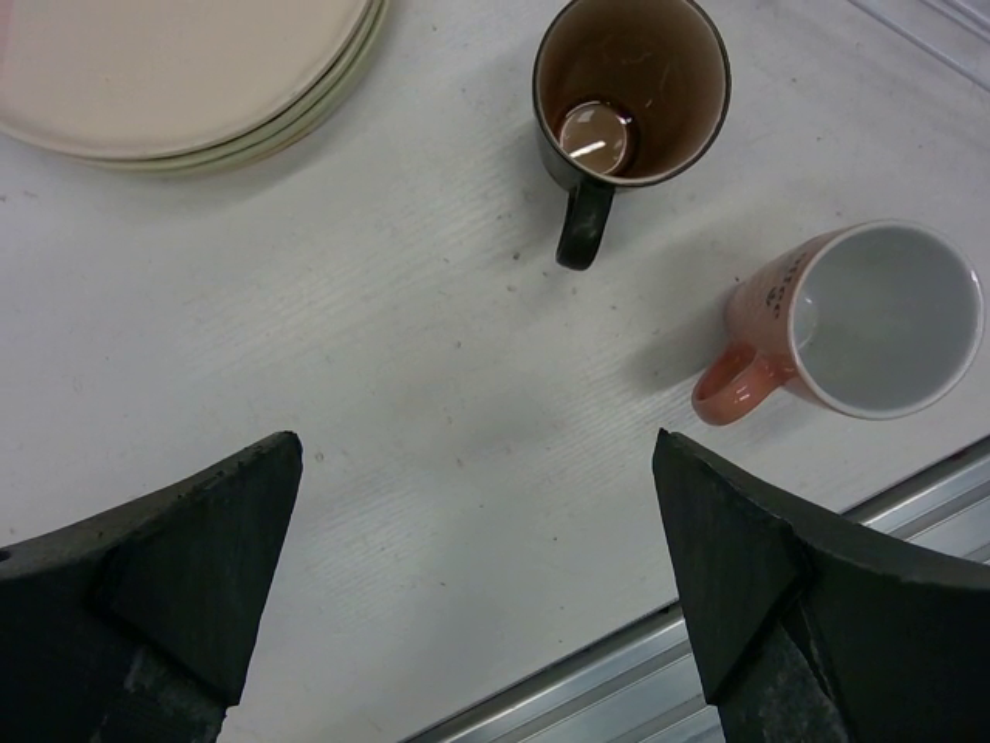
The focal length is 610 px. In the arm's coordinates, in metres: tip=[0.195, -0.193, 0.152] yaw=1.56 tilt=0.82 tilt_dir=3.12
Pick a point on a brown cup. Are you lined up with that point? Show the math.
Brown cup: at (630, 73)
Where the gripper would land, going straight down: (480, 420)
Error right in the image ≈ 0.062 m
Error up in the image ≈ 0.147 m
Image right, in the arm's axes = (cos(yaw), sin(yaw)) = (cos(1.56), sin(1.56)) = (0.011, 1.000)
Image up, in the arm's axes = (-sin(yaw), cos(yaw)) = (-1.000, 0.011)
Move = error right × image right + error up × image up = 0.062 × (0.011, 1.000) + 0.147 × (-1.000, 0.011) = (-0.146, 0.064) m
New position = tip + move = (0.195, -0.193) + (-0.146, 0.064) = (0.049, -0.129) m
Length of the move = √((-0.146)² + 0.064²) = 0.159 m
Lined up (within 0.02 m)? 0.159 ≥ 0.02, so no
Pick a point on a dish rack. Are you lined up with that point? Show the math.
Dish rack: at (950, 30)
Where the gripper would land, going straight down: (480, 420)
Error right in the image ≈ 0.221 m
Error up in the image ≈ 0.184 m
Image right, in the arm's axes = (cos(yaw), sin(yaw)) = (cos(1.56), sin(1.56)) = (0.011, 1.000)
Image up, in the arm's axes = (-sin(yaw), cos(yaw)) = (-1.000, 0.011)
Move = error right × image right + error up × image up = 0.221 × (0.011, 1.000) + 0.184 × (-1.000, 0.011) = (-0.182, 0.223) m
New position = tip + move = (0.195, -0.193) + (-0.182, 0.223) = (0.013, 0.030) m
Length of the move = √((-0.182)² + 0.223²) = 0.288 m
Lined up (within 0.02 m)? 0.288 ≥ 0.02, so no
